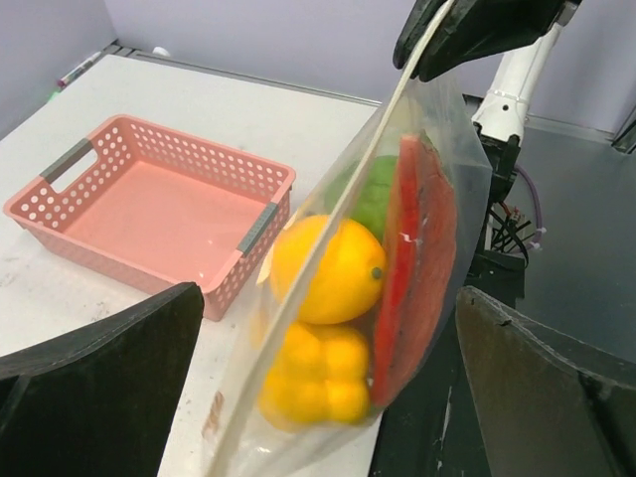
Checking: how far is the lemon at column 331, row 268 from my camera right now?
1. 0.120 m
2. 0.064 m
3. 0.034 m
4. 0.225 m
4
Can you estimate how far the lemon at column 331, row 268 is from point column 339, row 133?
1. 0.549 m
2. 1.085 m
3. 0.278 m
1
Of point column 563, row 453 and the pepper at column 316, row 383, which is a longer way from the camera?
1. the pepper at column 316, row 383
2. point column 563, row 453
1
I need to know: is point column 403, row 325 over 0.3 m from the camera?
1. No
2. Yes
1
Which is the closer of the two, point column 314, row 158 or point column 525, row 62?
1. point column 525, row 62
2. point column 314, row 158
1
